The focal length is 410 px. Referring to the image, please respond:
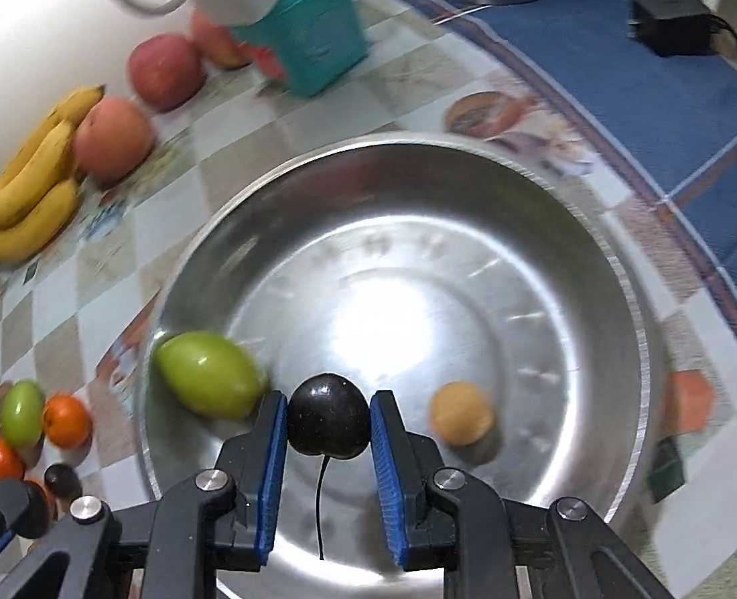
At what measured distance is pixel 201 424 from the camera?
7.62 inches

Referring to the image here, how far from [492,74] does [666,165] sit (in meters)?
0.128

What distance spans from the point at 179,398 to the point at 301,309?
79 millimetres

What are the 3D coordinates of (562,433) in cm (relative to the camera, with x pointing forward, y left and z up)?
(15.5, -8.4, -5.6)

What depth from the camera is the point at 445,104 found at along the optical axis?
238mm

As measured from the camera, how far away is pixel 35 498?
12.3 centimetres

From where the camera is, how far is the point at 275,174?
20.6cm

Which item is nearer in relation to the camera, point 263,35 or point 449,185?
point 449,185

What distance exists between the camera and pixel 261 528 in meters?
0.068

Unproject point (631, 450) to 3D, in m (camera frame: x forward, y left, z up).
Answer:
(0.120, -0.097, -0.054)

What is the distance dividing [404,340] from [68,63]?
0.444 metres

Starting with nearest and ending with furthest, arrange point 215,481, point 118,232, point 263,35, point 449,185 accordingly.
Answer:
point 215,481
point 449,185
point 263,35
point 118,232

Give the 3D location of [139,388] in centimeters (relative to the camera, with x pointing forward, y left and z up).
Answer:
(18.0, 11.4, -4.5)

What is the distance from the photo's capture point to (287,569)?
6.08 inches

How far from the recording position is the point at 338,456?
0.394 ft

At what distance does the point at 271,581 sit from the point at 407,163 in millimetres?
208

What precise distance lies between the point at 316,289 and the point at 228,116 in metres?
0.183

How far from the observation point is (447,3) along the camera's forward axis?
28.9 cm

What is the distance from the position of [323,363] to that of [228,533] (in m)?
0.131

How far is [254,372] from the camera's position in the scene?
0.596 ft

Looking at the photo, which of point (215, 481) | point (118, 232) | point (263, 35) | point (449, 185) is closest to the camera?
point (215, 481)

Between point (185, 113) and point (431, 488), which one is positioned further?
point (185, 113)
